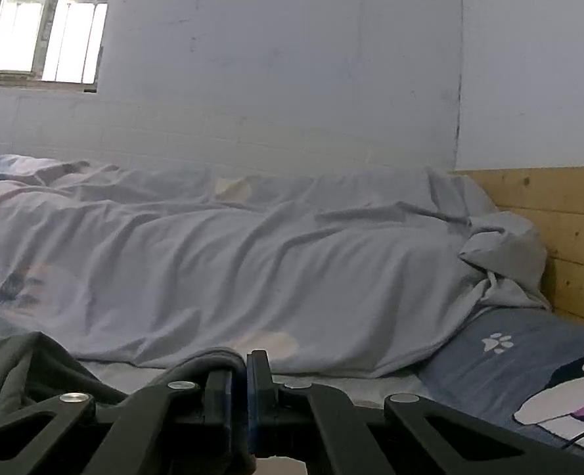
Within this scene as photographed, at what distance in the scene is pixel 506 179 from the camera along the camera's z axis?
1.149 m

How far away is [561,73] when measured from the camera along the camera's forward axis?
0.995 metres

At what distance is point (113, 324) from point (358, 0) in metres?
1.244

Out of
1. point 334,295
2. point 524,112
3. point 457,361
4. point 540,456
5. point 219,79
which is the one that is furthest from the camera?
point 219,79

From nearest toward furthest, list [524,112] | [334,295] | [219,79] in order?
[334,295] < [524,112] < [219,79]

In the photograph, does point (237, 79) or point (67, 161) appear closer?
point (67, 161)

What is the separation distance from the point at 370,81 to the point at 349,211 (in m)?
0.601

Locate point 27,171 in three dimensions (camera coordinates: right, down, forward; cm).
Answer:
(-66.3, -17.0, 110.5)

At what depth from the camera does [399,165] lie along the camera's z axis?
149.8 centimetres

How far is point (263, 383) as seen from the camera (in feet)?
0.339

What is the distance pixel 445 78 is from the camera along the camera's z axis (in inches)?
59.06

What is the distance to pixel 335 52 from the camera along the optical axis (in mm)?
1444

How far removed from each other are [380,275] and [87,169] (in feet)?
2.677

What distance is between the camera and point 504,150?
1238 mm

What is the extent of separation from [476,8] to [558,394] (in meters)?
1.328

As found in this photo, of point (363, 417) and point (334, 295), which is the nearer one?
point (363, 417)

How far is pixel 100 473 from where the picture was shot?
0.059 metres

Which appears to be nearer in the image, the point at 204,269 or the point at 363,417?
the point at 363,417

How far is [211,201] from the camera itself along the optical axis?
1.151 m

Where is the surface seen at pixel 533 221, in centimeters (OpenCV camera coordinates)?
(55.1, -3.8, 102.2)

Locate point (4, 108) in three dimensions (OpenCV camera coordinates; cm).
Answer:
(-88.1, -41.1, 129.9)

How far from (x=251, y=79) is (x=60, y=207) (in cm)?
72.8

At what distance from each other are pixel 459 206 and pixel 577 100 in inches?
15.32
